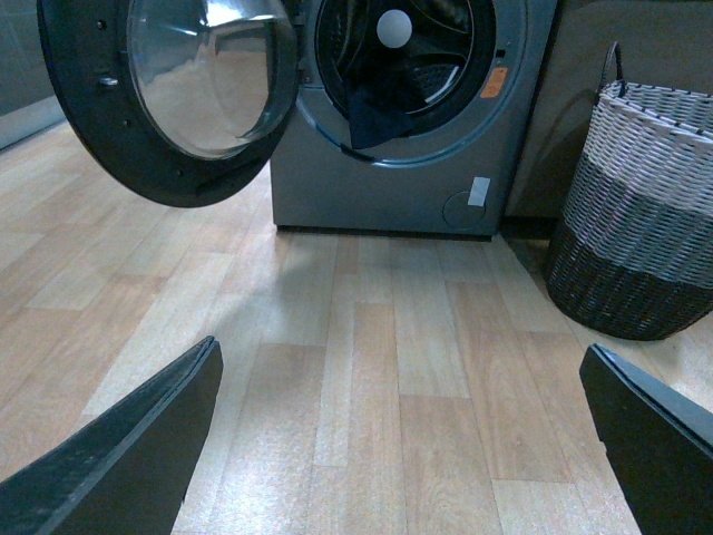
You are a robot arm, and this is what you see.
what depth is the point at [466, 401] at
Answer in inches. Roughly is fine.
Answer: 31
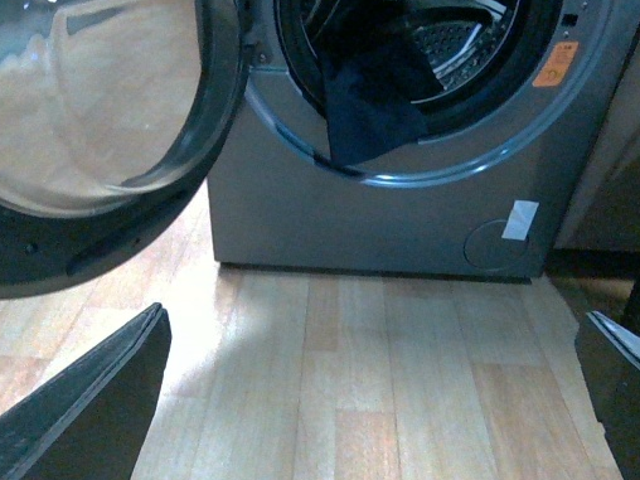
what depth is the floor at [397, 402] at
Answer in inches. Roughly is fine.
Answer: 29
